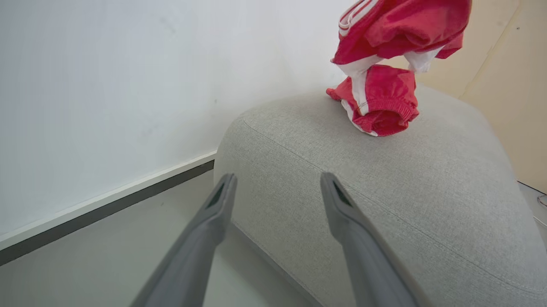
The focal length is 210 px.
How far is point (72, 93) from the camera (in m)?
0.361
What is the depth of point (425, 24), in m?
0.251
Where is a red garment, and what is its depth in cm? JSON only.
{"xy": [380, 116], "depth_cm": 33.1}
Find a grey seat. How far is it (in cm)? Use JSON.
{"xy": [426, 177], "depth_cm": 30.1}
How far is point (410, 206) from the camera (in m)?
0.272
